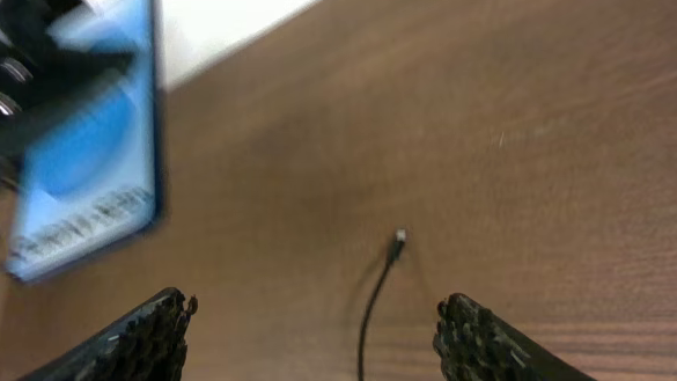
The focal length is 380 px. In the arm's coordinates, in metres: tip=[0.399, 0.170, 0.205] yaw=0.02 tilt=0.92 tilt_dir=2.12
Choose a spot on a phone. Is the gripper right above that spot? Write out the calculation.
Phone: at (90, 200)
Spot straight below the gripper: (487, 303)
Gap right in the image ~ -0.094 m
Gap up in the image ~ 0.038 m
Image right, in the arm's axes = (cos(yaw), sin(yaw)) = (cos(0.02), sin(0.02)) = (1.000, 0.020)
Image up, in the arm's axes = (-sin(yaw), cos(yaw)) = (-0.020, 1.000)
Move = gap right * image right + gap up * image up = -0.094 * (1.000, 0.020) + 0.038 * (-0.020, 1.000) = (-0.095, 0.036) m
Goal = tip + move = (0.399, 0.170) + (-0.095, 0.036) = (0.304, 0.206) m
Length of the move = sqrt((-0.095)**2 + 0.036**2) = 0.102 m
Lined up (within 0.02 m)? 0.102 >= 0.02, so no
